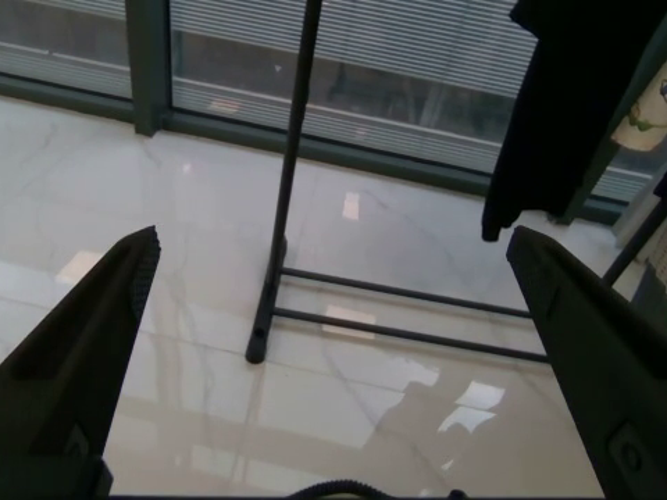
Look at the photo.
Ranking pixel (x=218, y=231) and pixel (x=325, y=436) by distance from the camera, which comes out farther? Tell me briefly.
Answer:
I'd go with pixel (x=218, y=231).
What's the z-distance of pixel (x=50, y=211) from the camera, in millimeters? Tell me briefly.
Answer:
Depth: 1130mm.
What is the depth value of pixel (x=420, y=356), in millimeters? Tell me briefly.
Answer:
About 1027mm.
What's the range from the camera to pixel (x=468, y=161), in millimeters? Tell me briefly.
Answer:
About 1702mm from the camera.
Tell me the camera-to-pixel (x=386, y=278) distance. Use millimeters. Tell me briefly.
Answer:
Roughly 1216mm.
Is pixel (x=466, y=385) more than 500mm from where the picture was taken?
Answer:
yes
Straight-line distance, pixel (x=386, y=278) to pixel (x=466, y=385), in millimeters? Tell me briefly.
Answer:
It's about 341mm.
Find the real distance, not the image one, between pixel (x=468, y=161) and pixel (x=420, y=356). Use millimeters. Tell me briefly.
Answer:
Around 925mm.
